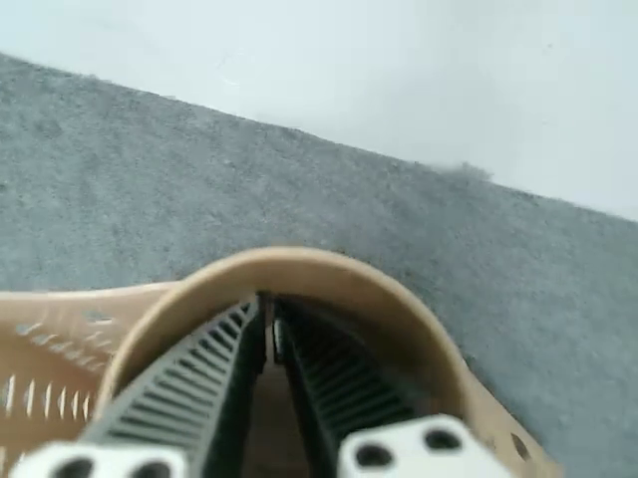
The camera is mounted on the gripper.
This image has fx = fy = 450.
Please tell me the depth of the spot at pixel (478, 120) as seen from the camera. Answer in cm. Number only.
32.1
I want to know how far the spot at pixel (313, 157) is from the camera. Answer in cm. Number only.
33.6
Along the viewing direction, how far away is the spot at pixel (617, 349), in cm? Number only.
30.5
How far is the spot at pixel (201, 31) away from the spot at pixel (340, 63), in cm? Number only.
10.0
